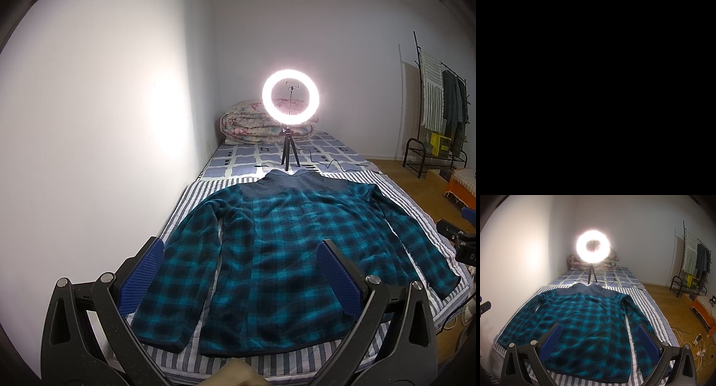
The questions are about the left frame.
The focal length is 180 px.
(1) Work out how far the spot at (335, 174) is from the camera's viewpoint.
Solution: 0.80 m.
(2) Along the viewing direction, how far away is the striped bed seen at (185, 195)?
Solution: 0.72 m.
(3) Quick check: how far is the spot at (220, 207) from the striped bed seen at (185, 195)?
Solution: 0.23 m.
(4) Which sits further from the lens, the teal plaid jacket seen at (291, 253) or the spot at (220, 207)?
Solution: The spot at (220, 207).
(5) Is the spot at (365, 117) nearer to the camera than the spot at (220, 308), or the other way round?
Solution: The spot at (220, 308).
